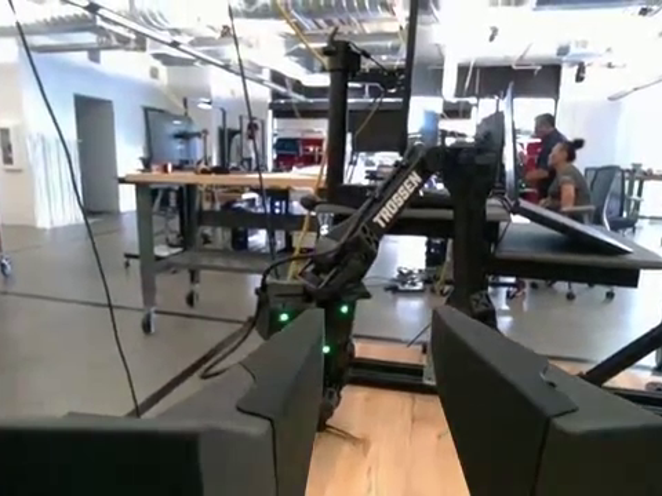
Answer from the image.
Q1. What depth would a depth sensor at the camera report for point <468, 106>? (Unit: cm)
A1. 484 cm.

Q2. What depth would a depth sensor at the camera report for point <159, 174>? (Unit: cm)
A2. 272 cm.

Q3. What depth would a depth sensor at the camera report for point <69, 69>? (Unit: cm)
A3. 533 cm.

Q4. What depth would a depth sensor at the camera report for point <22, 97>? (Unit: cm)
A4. 506 cm.

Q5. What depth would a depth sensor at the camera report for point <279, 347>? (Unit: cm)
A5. 8 cm.

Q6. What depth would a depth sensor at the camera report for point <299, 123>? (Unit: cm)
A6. 531 cm.

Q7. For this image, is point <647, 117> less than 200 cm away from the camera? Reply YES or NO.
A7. NO.

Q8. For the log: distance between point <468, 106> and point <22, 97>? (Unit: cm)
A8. 497 cm.

